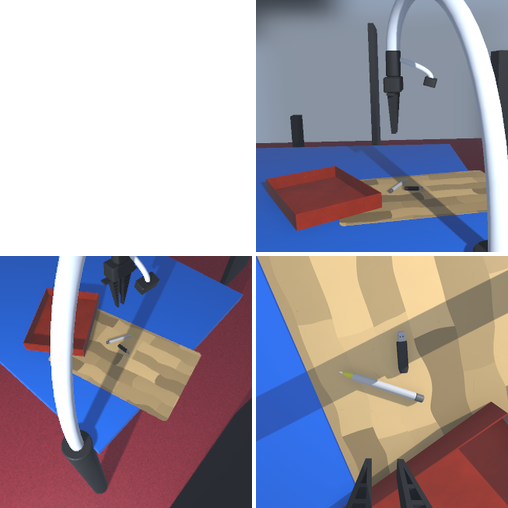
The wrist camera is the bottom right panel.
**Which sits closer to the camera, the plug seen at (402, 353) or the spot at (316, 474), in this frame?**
plug seen at (402, 353)

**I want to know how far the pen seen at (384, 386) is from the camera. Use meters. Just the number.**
0.291

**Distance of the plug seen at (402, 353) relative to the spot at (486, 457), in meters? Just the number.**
0.205

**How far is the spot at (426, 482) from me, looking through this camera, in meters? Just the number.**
0.345

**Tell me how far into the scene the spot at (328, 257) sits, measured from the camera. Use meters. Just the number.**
0.255

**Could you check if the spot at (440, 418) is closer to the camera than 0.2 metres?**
no

